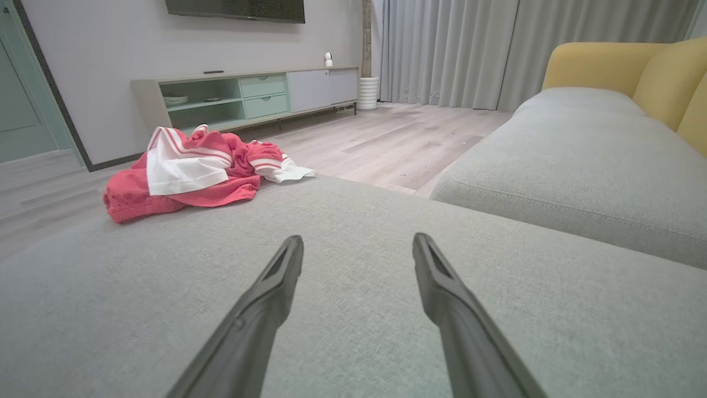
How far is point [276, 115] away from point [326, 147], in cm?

65.6 cm

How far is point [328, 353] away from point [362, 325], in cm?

3.2 cm

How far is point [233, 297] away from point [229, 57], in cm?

265.4 cm

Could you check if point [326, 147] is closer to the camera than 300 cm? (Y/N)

Y.

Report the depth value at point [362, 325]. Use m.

0.203 m or so.

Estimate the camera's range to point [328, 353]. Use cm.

Looks like 18.6 cm.

